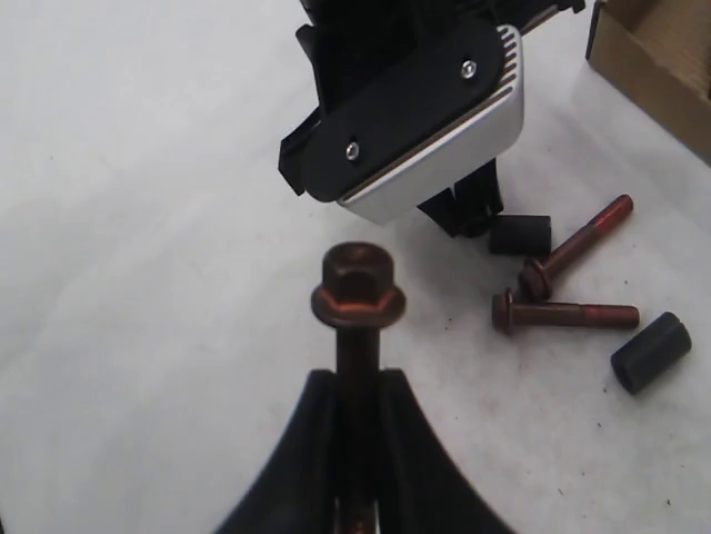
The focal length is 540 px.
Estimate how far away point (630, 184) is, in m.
0.285
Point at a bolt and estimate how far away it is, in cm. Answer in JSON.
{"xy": [537, 277], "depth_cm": 26.4}
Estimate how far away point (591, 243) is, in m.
0.274
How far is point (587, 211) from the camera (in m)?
0.284
